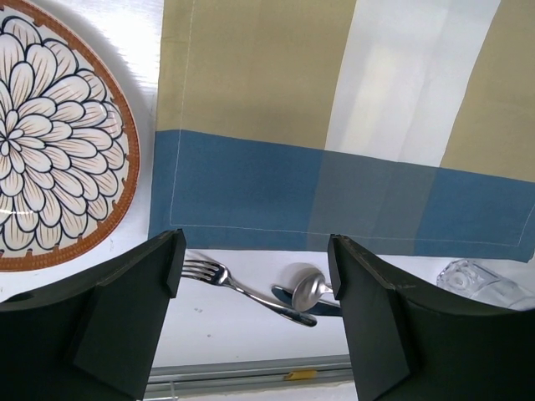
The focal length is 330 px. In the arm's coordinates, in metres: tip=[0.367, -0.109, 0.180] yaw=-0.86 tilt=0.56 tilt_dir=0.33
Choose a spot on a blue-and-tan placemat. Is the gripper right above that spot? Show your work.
Blue-and-tan placemat: at (334, 125)
Going straight down, the gripper lands at: (220, 159)
Gap right in the picture ≈ 0.109 m
Gap up in the picture ≈ 0.028 m
Picture right, in the arm's axes = (cos(yaw), sin(yaw)) = (cos(-0.86), sin(-0.86)) = (0.652, -0.758)
Picture up, in the arm's axes = (-sin(yaw), cos(yaw)) = (0.758, 0.652)
Move = gap right × picture right + gap up × picture up = 0.109 × (0.652, -0.758) + 0.028 × (0.758, 0.652) = (0.092, -0.064) m
New position = tip + move = (0.367, -0.109) + (0.092, -0.064) = (0.459, -0.173) m
Length of the move = √(0.092² + (-0.064)²) = 0.112 m
Lined up (within 0.02 m)? 0.112 ≥ 0.02, so no
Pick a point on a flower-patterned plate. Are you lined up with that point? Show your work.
Flower-patterned plate: at (49, 142)
Going straight down, the gripper lands at: (220, 159)
Gap right in the picture ≈ -0.134 m
Gap up in the picture ≈ 0.022 m
Picture right, in the arm's axes = (cos(yaw), sin(yaw)) = (cos(-0.86), sin(-0.86)) = (0.652, -0.758)
Picture up, in the arm's axes = (-sin(yaw), cos(yaw)) = (0.758, 0.652)
Move = gap right × picture right + gap up × picture up = -0.134 × (0.652, -0.758) + 0.022 × (0.758, 0.652) = (-0.071, 0.116) m
New position = tip + move = (0.367, -0.109) + (-0.071, 0.116) = (0.296, 0.007) m
Length of the move = √((-0.071)² + 0.116²) = 0.136 m
Lined up (within 0.02 m)? 0.136 ≥ 0.02, so no
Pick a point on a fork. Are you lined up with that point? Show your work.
Fork: at (226, 280)
Going straight down, the gripper lands at: (220, 159)
Gap right in the picture ≈ 0.001 m
Gap up in the picture ≈ -0.133 m
Picture right, in the arm's axes = (cos(yaw), sin(yaw)) = (cos(-0.86), sin(-0.86)) = (0.652, -0.758)
Picture up, in the arm's axes = (-sin(yaw), cos(yaw)) = (0.758, 0.652)
Move = gap right × picture right + gap up × picture up = 0.001 × (0.652, -0.758) + (-0.133) × (0.758, 0.652) = (-0.100, -0.087) m
New position = tip + move = (0.367, -0.109) + (-0.100, -0.087) = (0.267, -0.196) m
Length of the move = √((-0.100)² + (-0.087)²) = 0.133 m
Lined up (within 0.02 m)? 0.133 ≥ 0.02, so no
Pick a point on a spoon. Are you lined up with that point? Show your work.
Spoon: at (308, 288)
Going straight down, the gripper lands at: (220, 159)
Gap right in the picture ≈ 0.089 m
Gap up in the picture ≈ -0.148 m
Picture right, in the arm's axes = (cos(yaw), sin(yaw)) = (cos(-0.86), sin(-0.86)) = (0.652, -0.758)
Picture up, in the arm's axes = (-sin(yaw), cos(yaw)) = (0.758, 0.652)
Move = gap right × picture right + gap up × picture up = 0.089 × (0.652, -0.758) + (-0.148) × (0.758, 0.652) = (-0.054, -0.164) m
New position = tip + move = (0.367, -0.109) + (-0.054, -0.164) = (0.313, -0.273) m
Length of the move = √((-0.054)² + (-0.164)²) = 0.173 m
Lined up (within 0.02 m)? 0.173 ≥ 0.02, so no
